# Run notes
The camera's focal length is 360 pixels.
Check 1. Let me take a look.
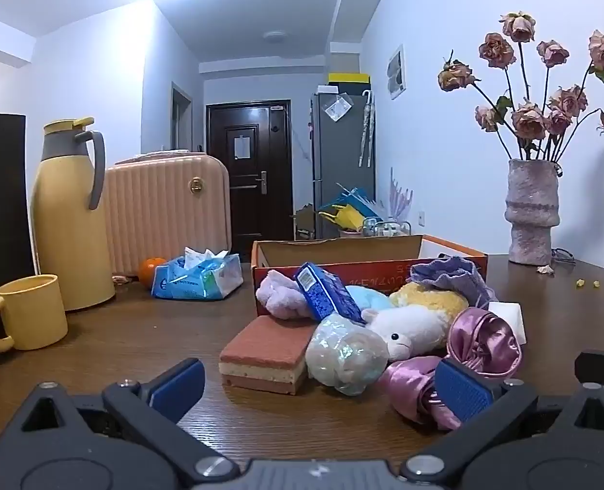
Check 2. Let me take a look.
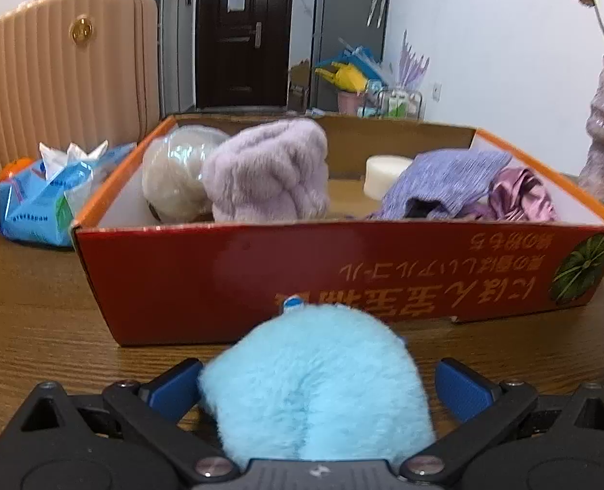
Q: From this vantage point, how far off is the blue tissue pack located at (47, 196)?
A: about 0.24m
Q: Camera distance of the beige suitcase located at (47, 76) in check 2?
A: about 0.29m
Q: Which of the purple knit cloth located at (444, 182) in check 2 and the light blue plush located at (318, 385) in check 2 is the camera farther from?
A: the purple knit cloth
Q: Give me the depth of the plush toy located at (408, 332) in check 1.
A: about 0.31m
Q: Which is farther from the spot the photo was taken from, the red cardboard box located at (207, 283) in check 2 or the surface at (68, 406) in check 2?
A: the red cardboard box located at (207, 283) in check 2
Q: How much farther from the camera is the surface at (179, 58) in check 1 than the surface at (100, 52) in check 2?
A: 3.19m
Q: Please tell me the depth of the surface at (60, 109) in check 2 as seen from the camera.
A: about 0.32m
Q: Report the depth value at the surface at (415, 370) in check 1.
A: about 0.22m
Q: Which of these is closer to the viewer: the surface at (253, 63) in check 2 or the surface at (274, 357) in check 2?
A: the surface at (274, 357) in check 2
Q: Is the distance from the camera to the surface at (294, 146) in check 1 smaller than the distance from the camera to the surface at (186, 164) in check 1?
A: no
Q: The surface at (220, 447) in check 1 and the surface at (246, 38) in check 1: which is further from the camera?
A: the surface at (246, 38) in check 1
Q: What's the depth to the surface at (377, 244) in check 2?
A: about 0.15m
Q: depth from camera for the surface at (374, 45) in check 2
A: about 2.50m
